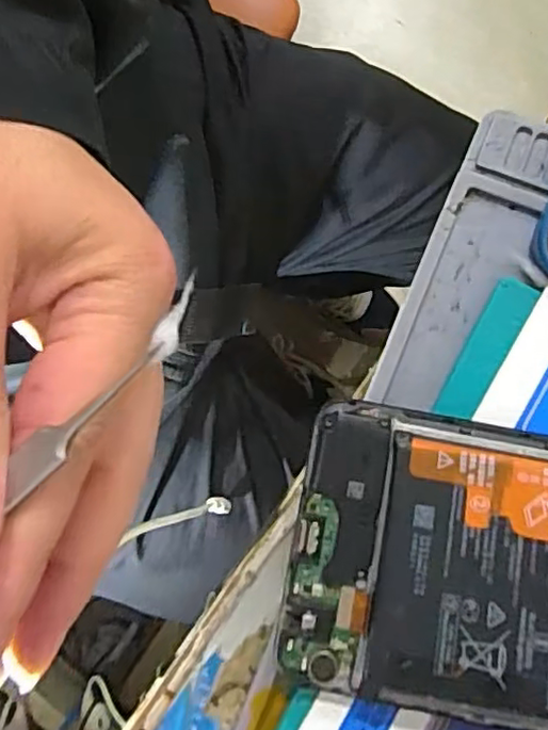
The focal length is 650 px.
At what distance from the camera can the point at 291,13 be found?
1.765 ft

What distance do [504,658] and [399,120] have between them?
0.36 m

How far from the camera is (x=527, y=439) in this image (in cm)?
18.6

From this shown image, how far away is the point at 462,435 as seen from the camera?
0.19m

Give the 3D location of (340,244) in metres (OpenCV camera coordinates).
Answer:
(0.052, -0.096, 0.482)

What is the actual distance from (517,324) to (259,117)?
27.9cm

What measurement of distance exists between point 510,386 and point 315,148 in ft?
0.92

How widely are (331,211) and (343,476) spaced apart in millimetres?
300

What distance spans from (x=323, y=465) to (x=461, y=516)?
0.129ft

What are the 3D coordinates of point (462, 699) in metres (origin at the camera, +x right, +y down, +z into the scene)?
(0.049, 0.081, 0.183)

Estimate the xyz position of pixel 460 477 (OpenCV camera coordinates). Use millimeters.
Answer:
(52, 28, 184)

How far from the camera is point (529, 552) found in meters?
0.18

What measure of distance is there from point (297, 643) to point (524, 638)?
59 millimetres

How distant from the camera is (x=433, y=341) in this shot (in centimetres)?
20.1

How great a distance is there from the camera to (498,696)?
18.3 centimetres

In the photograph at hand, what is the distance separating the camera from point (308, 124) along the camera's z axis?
1.367ft

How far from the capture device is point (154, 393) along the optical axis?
0.625ft

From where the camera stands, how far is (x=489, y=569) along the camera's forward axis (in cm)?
18.3

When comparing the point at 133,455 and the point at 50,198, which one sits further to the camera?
the point at 133,455
